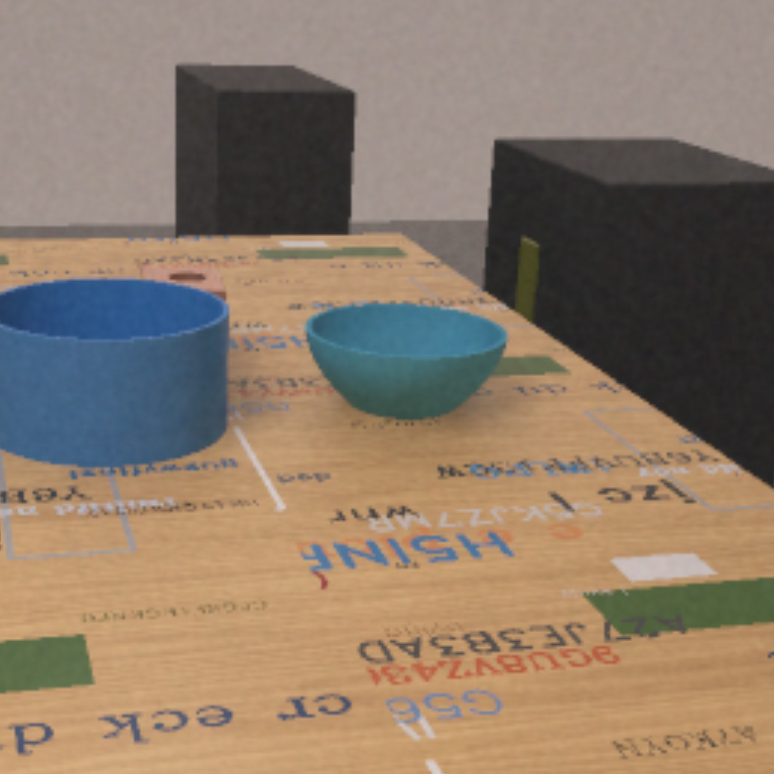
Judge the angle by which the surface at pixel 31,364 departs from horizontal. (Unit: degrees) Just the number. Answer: 90
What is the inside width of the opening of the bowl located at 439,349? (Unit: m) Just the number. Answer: 0.11
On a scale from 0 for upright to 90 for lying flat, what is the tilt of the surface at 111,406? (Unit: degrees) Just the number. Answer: 0
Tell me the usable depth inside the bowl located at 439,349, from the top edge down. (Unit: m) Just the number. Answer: 0.04
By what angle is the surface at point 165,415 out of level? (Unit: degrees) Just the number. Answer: 90
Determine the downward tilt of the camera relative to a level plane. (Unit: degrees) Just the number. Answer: 18
